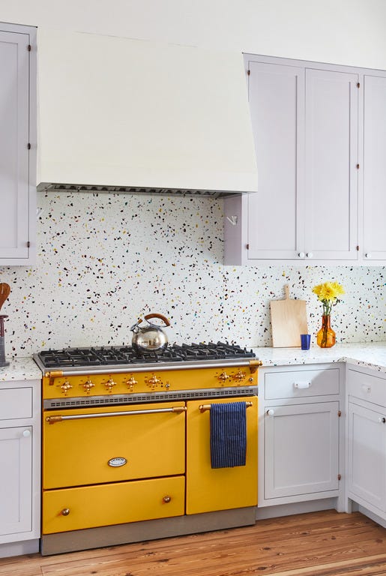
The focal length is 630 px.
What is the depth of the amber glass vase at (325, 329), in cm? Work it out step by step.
Edges: (326, 314), (326, 348)
True span ≈ 20.7 cm
Apparent span = 348 - 314 = 34 px
Distance from the camera = focal length * true span / apparent span = 630 * 20.7 / 34 = 383.6 cm
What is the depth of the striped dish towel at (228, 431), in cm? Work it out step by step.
Edges: (228, 402), (228, 468)
True span ≈ 33.3 cm
Apparent span = 468 - 402 = 66 px
Distance from the camera = focal length * true span / apparent span = 630 * 33.3 / 66 = 317.9 cm
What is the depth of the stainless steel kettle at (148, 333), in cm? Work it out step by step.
Edges: (150, 313), (150, 353)
True span ≈ 20.5 cm
Apparent span = 353 - 313 = 40 px
Distance from the camera = focal length * true span / apparent span = 630 * 20.5 / 40 = 322.9 cm
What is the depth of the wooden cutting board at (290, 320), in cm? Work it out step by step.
Edges: (286, 284), (289, 348)
True span ≈ 39.5 cm
Apparent span = sqrt((289 - 286)^2 + (348 - 284)^2) = 64 px
Distance from the camera = focal length * true span / apparent span = 630 * 39.5 / 64 = 388.8 cm
